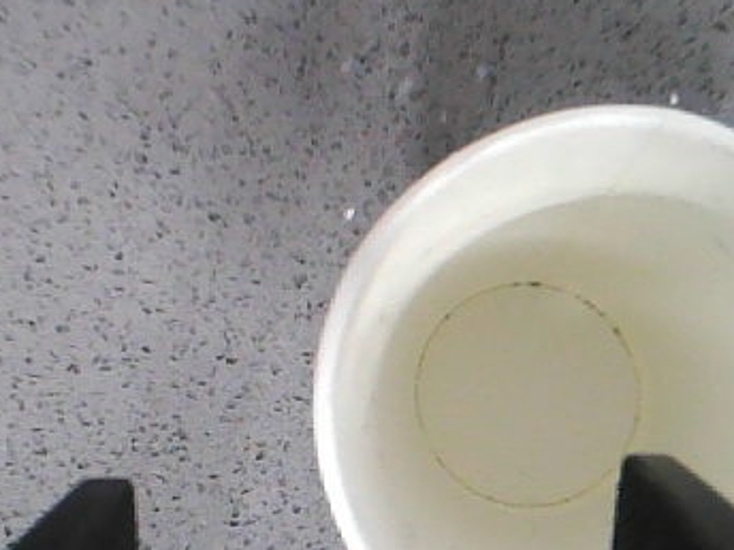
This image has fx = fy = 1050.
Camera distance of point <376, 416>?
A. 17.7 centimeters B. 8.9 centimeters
A.

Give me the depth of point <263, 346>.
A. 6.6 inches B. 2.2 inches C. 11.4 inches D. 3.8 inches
C.

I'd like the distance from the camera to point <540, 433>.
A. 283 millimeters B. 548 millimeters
A.

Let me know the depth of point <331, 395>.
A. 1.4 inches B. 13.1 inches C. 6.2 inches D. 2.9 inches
C.

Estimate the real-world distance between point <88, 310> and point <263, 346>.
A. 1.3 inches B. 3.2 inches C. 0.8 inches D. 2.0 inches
D.

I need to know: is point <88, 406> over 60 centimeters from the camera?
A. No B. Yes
A.

